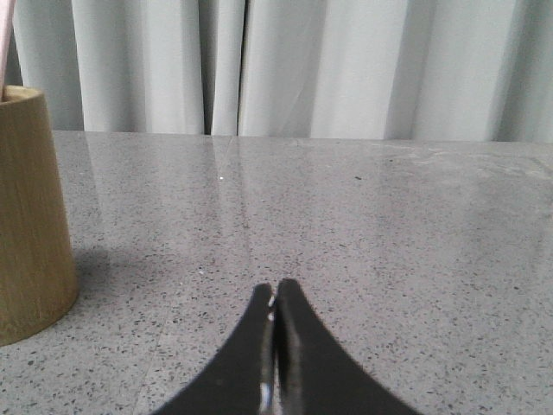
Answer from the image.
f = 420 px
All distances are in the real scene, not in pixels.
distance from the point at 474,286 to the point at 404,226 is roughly 10 cm
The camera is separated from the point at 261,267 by 31 cm.
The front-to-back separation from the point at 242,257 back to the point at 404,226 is 6 cm.
